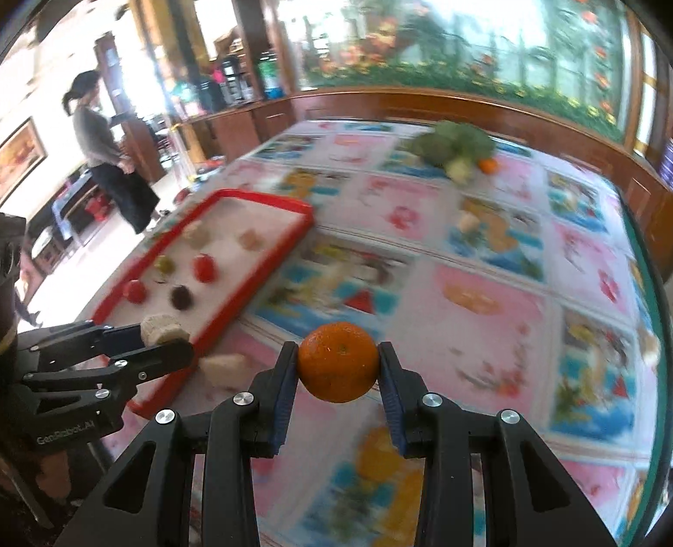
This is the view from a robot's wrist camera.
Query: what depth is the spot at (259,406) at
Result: About 7 centimetres
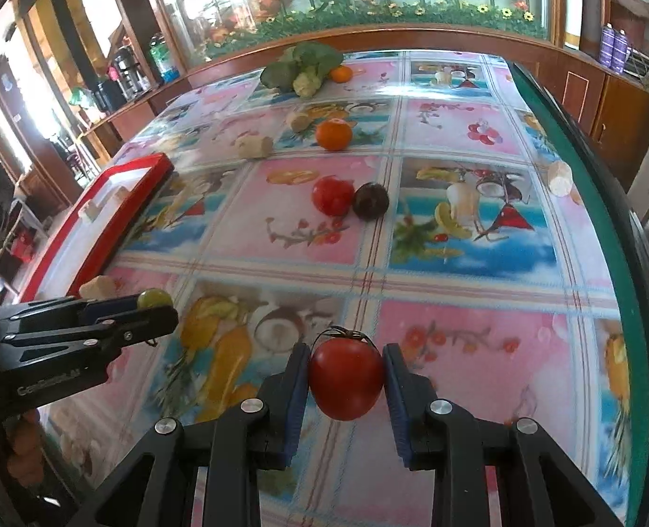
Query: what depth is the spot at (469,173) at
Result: About 22 centimetres
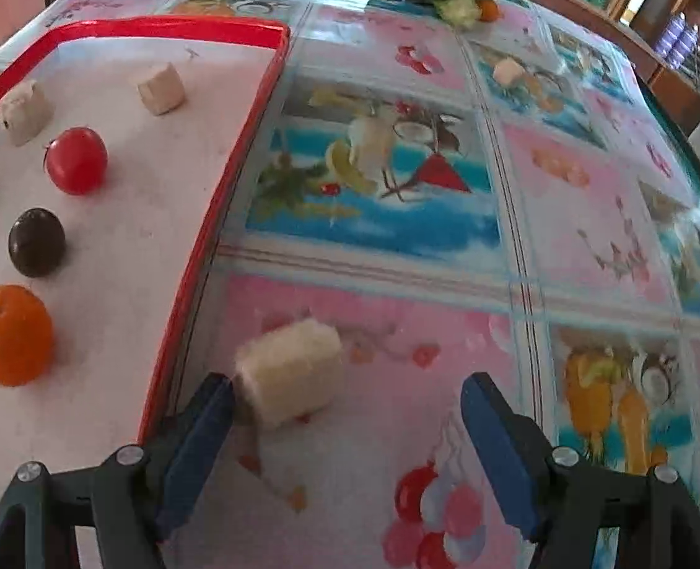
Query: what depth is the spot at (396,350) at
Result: About 14 centimetres
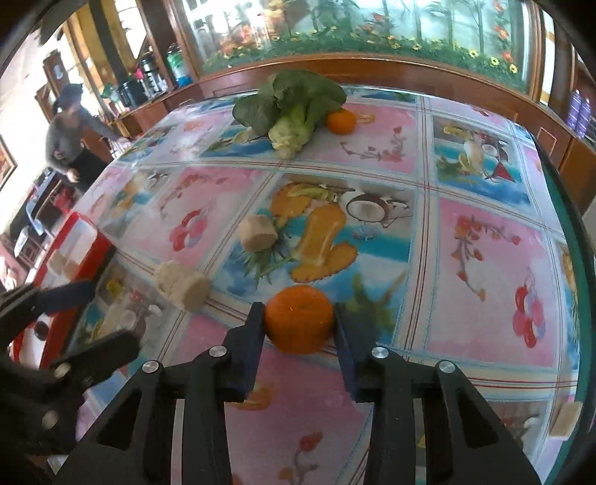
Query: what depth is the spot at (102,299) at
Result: About 17 centimetres
